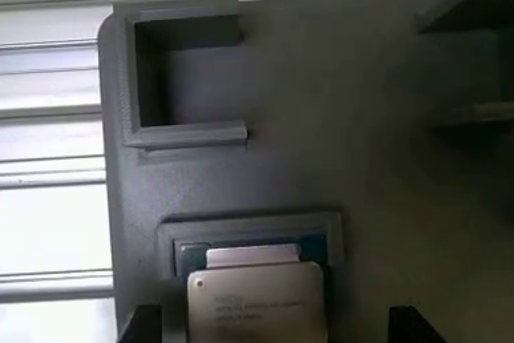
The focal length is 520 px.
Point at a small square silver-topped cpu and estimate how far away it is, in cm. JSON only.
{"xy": [258, 330], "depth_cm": 15.6}
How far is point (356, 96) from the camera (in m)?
0.17
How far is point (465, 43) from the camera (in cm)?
17.2
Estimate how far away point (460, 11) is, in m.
0.15
